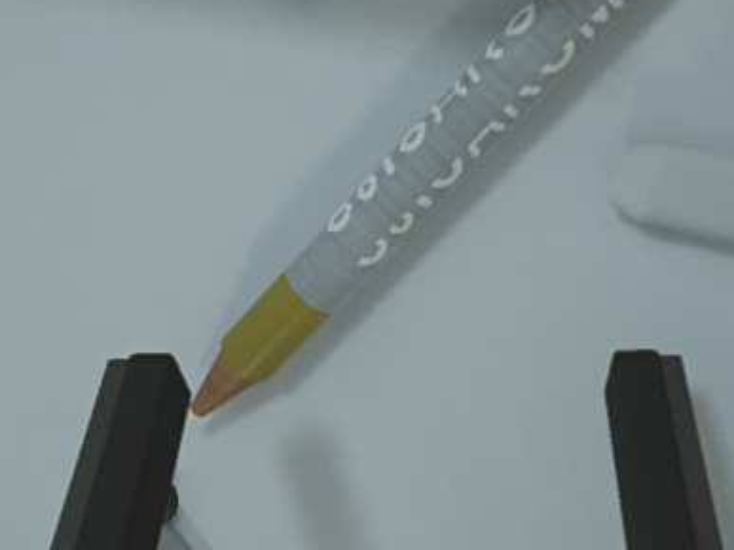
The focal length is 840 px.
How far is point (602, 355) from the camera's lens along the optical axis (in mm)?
154

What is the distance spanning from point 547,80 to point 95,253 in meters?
0.110

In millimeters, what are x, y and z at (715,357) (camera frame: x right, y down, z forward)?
(62, 15, 147)

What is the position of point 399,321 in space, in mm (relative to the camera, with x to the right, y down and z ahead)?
(7, 9, 169)

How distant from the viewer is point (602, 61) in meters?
0.147

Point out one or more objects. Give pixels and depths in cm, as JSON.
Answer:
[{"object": "marker", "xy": [473, 116], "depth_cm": 14.4}]

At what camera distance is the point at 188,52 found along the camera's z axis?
0.587 feet

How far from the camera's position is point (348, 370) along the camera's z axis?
17.5cm

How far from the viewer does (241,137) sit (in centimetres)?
17.7

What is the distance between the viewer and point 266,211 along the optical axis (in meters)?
0.177

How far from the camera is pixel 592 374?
15.6cm

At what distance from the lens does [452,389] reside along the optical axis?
16.7cm
